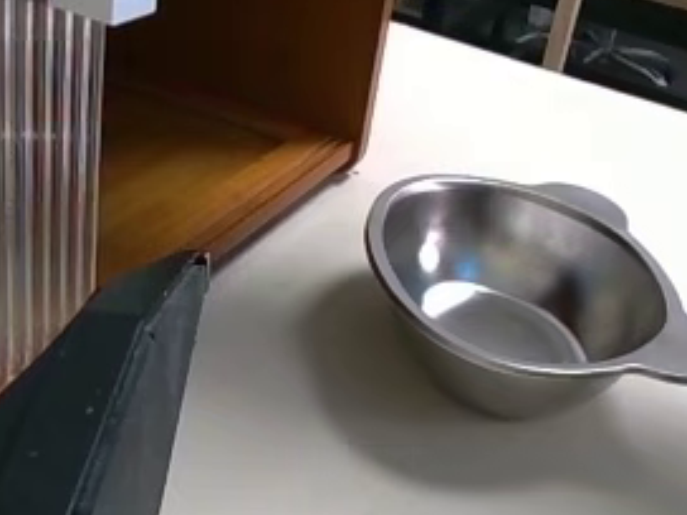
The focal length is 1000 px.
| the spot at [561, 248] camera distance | 420mm. |
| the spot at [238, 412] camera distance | 345mm. |
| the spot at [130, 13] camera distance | 255mm. |
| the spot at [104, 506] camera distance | 73mm. |
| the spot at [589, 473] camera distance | 344mm. |
